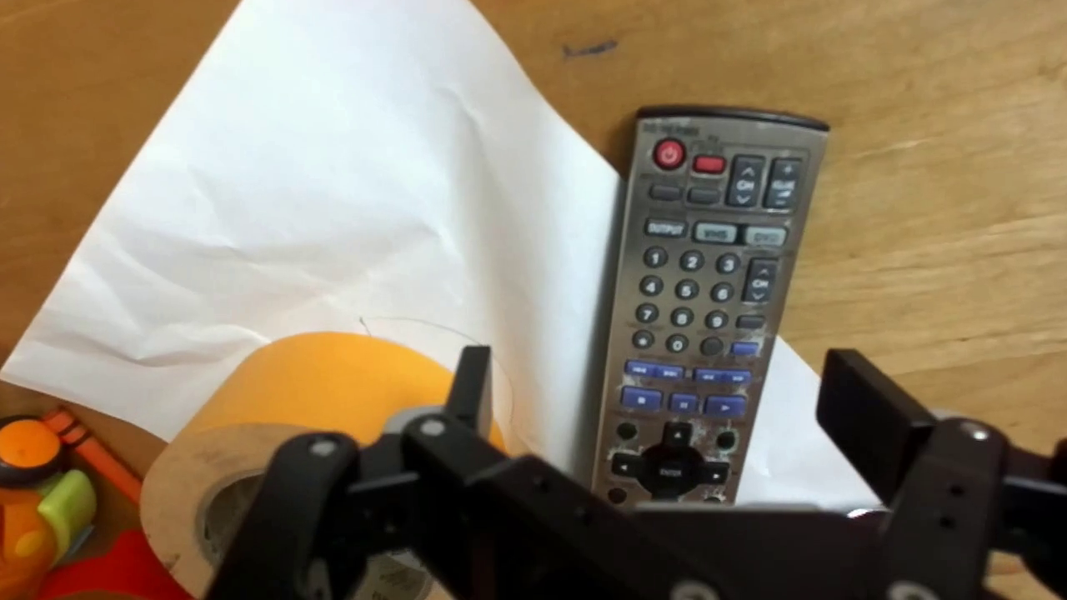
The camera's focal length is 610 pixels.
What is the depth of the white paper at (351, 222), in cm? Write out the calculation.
Physical size ≈ 15.5 cm
Opposite edges: (106, 203), (608, 242)
Apparent size = √((608 - 106)² + (242 - 203)²) = 504 px
Distance from the camera = focal length · physical size / apparent size = 610 · 15.5 / 504 = 18.8 cm
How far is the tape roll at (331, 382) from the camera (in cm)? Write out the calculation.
Physical size ≈ 10.4 cm
Opposite edges: (148, 538), (391, 342)
Apparent size = √((391 - 148)² + (538 - 342)²) = 312 px
Distance from the camera = focal length · physical size / apparent size = 610 · 10.4 / 312 = 20.3 cm
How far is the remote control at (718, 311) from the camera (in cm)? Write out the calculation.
Physical size ≈ 5.0 cm
Opposite edges: (614, 297), (779, 320)
Apparent size = √((779 - 614)² + (320 - 297)²) = 167 px
Distance from the camera = focal length · physical size / apparent size = 610 · 5.0 / 167 = 18.3 cm
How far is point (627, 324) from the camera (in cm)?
18.9
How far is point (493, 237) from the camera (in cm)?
19.2
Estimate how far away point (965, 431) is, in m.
0.114
